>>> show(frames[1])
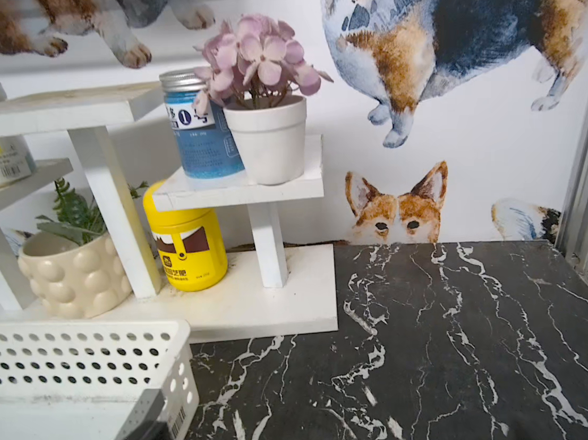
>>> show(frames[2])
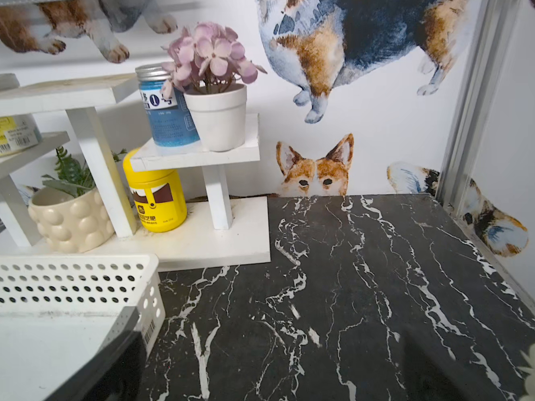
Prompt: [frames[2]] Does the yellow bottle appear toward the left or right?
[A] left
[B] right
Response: A

